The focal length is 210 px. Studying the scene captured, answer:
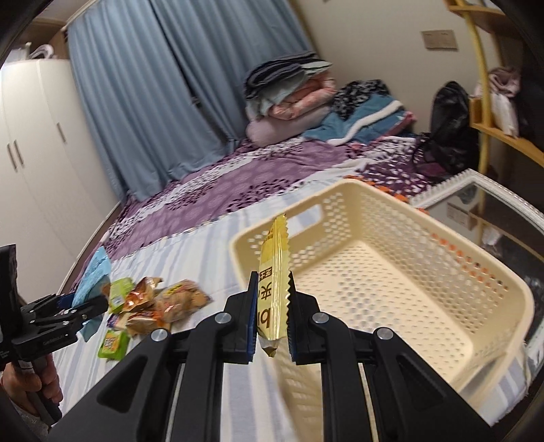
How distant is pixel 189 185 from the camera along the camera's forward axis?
47.93 inches

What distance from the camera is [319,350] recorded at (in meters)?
0.064

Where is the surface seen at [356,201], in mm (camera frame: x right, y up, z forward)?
(119, 32, 275)

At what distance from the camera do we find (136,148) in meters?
1.238

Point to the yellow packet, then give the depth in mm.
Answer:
(273, 282), 85 mm

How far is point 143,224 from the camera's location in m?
1.021

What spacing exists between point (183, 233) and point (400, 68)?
4.100 ft

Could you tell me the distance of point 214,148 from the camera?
1.395 m

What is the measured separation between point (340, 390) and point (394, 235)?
0.744 ft

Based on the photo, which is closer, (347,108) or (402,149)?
(402,149)

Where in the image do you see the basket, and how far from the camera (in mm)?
(442, 245), 150 mm

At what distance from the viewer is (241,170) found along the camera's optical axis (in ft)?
3.578

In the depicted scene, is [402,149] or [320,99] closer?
[402,149]

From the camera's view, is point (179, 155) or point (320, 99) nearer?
point (320, 99)

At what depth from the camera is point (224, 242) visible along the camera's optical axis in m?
0.471

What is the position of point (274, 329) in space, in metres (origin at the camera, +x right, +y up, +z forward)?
(0.001, -0.039, 0.070)

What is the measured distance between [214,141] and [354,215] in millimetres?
1311

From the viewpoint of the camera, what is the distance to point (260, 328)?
0.076 m

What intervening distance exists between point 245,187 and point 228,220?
33.9 cm
